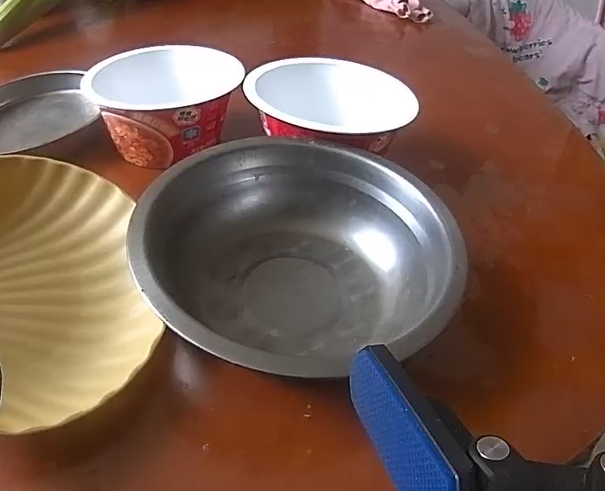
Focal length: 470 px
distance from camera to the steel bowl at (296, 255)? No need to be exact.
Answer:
25 cm
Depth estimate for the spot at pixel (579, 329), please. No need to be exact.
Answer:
23 cm
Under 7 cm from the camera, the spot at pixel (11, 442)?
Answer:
Nope
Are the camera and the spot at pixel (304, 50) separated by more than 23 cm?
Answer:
Yep
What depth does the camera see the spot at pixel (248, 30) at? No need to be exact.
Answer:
53 cm
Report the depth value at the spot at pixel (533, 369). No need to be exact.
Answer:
21 cm
